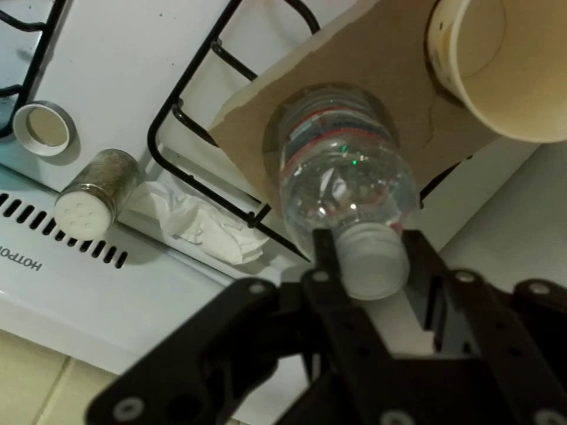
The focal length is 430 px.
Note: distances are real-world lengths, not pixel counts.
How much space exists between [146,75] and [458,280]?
311mm

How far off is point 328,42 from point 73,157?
262 millimetres

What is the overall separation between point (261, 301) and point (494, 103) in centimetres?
19.8

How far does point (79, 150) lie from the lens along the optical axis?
0.382 meters

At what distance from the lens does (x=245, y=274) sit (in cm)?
45.3

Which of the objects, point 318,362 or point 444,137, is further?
point 444,137

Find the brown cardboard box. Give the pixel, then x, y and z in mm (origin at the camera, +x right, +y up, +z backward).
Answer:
[396,65], at (63, 82, -242)

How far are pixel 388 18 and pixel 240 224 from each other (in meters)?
0.237

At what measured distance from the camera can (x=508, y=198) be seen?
0.401 metres

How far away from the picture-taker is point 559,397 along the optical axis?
7.3 cm

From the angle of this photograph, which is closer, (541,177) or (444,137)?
(444,137)

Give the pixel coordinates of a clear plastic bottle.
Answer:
[351,177]

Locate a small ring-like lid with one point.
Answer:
(42, 128)

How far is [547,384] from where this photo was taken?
76 millimetres

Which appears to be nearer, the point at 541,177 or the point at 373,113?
the point at 373,113

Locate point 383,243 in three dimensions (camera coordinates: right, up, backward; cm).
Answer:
(3.5, -1.1, -15.3)

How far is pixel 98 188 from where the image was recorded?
0.321m

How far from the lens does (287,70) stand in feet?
0.794

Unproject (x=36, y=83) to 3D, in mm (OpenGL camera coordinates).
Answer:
(-203, 106, -357)

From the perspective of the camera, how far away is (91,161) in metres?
0.365
